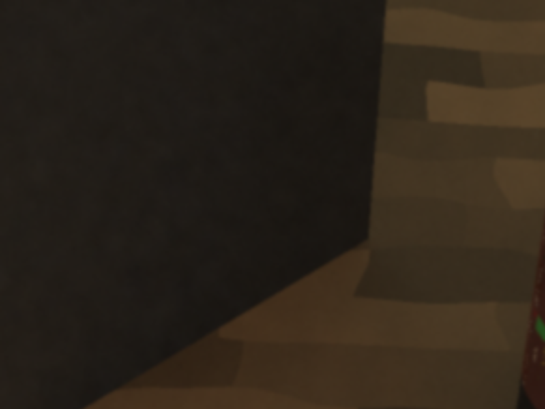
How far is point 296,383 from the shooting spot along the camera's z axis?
884 mm

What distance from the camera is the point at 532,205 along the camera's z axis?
1015 millimetres

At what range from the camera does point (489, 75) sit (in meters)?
1.130

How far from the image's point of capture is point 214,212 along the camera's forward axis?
0.869 metres

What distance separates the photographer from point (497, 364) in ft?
2.953

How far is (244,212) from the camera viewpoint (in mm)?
888
